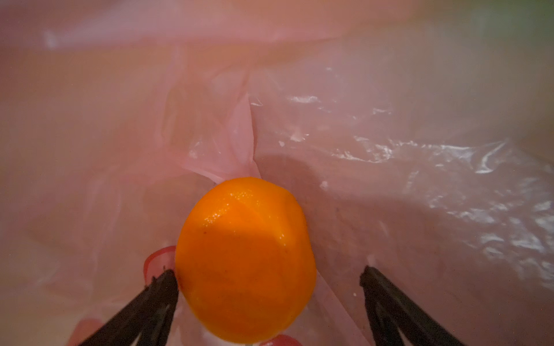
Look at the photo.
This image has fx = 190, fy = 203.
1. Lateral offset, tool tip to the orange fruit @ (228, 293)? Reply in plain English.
For the orange fruit @ (228, 293): 0.018 m to the left.
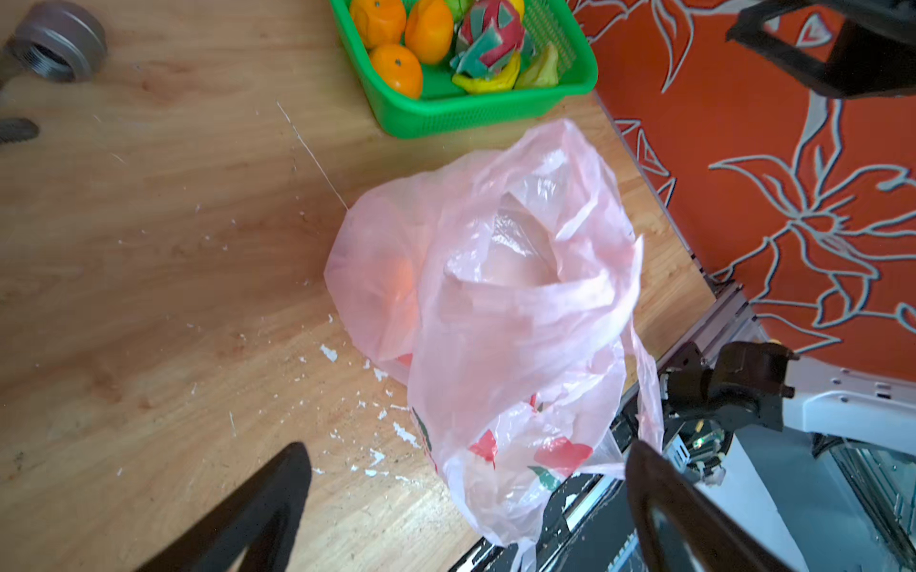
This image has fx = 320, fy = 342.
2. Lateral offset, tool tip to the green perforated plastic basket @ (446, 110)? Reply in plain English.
For the green perforated plastic basket @ (446, 110): 0.016 m to the left.
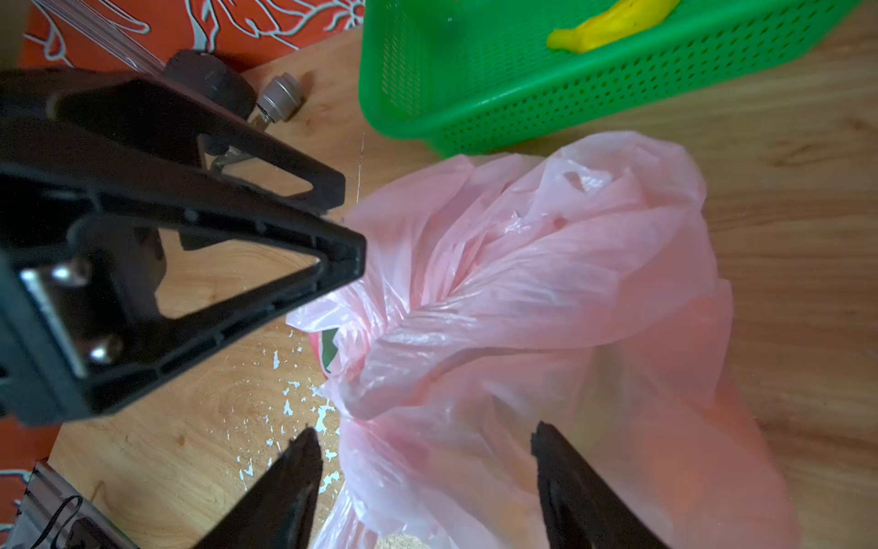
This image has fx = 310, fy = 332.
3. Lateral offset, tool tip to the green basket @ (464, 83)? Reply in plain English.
For the green basket @ (464, 83): 0.045 m to the right.
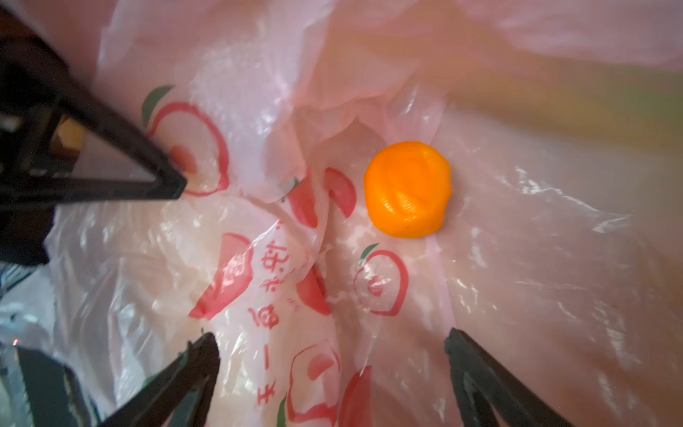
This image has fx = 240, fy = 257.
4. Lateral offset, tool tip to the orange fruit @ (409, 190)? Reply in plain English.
For the orange fruit @ (409, 190): 0.061 m to the right.
